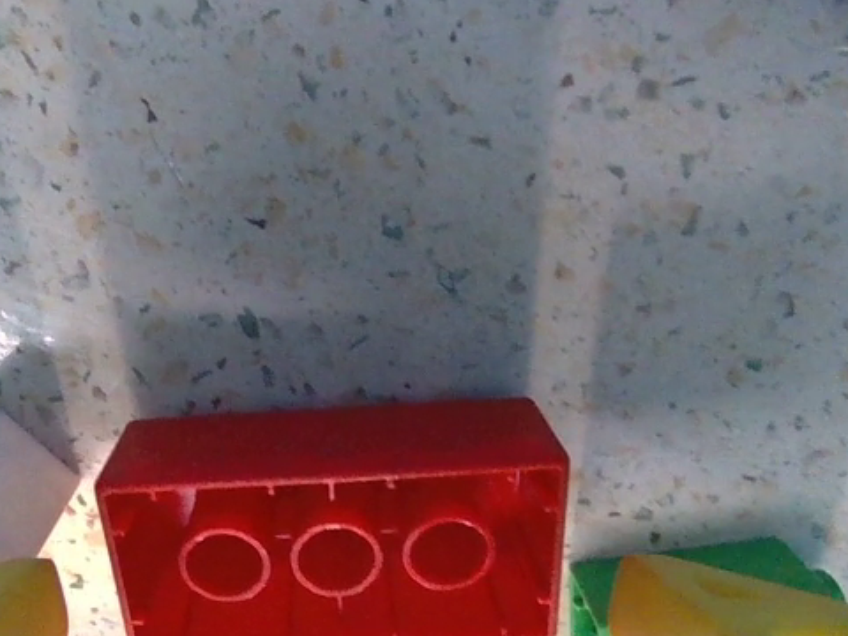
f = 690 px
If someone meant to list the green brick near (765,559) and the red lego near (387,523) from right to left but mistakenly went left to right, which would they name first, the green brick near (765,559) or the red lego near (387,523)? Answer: the red lego
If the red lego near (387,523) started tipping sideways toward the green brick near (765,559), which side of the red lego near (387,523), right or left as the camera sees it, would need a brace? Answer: right
